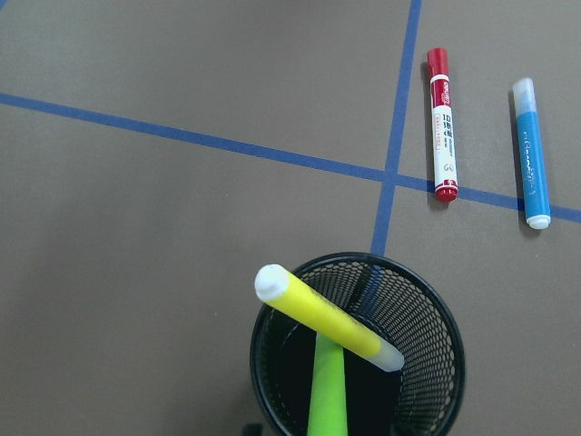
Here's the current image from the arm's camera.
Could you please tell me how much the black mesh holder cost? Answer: I'm sorry, but the price of the holder can't be told from this photo.
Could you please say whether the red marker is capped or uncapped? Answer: It is capped.
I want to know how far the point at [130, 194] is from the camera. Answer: 318 mm
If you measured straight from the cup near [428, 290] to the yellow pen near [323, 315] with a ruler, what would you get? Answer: 49 mm
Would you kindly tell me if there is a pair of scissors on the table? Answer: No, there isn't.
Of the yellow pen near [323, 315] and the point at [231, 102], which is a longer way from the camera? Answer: the point at [231, 102]
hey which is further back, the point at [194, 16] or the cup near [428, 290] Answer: the point at [194, 16]
